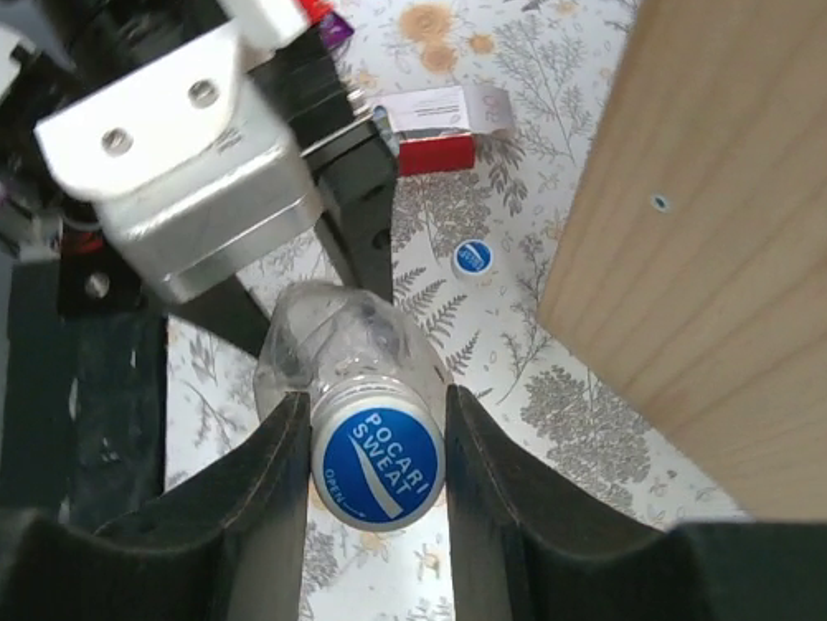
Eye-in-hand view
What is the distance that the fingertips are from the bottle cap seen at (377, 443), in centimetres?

It's 1.8 centimetres.

